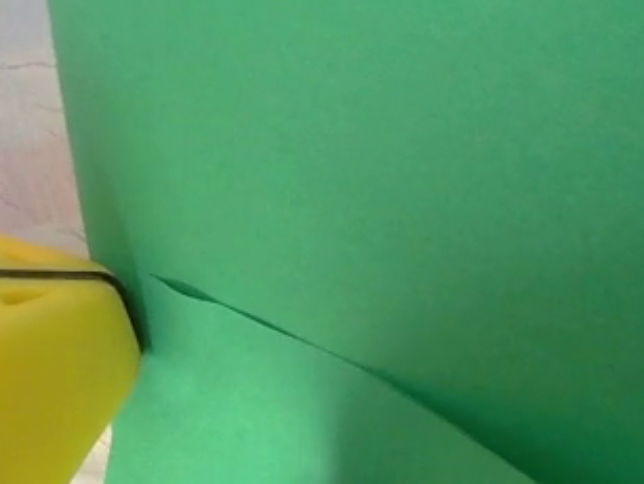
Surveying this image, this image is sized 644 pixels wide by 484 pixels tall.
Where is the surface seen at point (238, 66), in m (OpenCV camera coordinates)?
(-0.009, -0.019, 0.089)

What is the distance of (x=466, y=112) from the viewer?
7.1 cm

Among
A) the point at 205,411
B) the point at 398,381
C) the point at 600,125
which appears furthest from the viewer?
the point at 205,411

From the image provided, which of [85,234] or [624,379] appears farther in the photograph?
[85,234]

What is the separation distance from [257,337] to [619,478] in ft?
0.146

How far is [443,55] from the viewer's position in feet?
0.232

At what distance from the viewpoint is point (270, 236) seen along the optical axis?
0.306 ft

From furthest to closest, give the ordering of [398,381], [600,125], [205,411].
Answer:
[205,411], [398,381], [600,125]

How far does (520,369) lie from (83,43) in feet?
0.234

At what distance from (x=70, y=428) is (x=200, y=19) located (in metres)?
0.054

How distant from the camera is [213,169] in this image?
97 mm

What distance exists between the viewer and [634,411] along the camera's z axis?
68 mm

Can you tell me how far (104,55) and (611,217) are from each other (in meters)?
0.069

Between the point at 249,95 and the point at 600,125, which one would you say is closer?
the point at 600,125

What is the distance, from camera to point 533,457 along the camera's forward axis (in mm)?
76

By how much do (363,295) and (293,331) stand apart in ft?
0.042

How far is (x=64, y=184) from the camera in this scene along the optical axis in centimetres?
12.4

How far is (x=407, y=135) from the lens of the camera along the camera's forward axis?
0.076 meters

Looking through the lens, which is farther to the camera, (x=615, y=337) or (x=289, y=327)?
(x=289, y=327)

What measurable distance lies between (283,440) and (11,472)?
33 mm

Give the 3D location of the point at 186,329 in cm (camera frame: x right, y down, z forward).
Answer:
(-1.8, 1.2, 11.0)

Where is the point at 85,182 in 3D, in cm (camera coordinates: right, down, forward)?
(-3.4, -0.9, 11.9)

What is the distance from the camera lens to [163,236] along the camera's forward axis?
108mm
